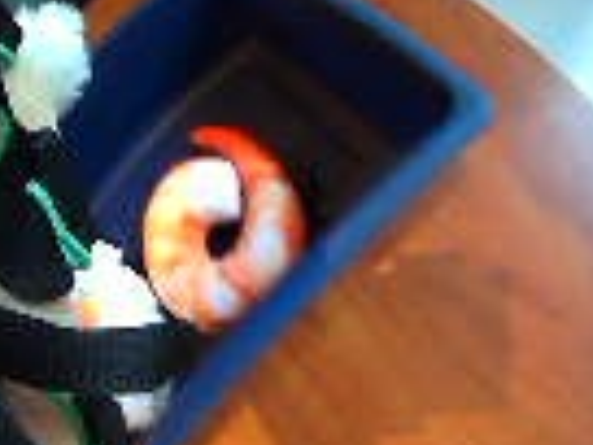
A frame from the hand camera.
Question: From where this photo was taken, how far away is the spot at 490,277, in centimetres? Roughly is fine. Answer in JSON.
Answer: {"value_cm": 19}

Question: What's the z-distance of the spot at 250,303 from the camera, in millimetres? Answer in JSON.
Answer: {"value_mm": 192}

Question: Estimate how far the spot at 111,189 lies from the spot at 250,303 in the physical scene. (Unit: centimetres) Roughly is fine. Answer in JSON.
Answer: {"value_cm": 18}

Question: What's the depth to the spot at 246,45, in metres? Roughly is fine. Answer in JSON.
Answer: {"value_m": 0.29}

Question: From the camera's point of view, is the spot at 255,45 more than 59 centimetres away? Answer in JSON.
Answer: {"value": false}

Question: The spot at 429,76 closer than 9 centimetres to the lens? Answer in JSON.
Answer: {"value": false}

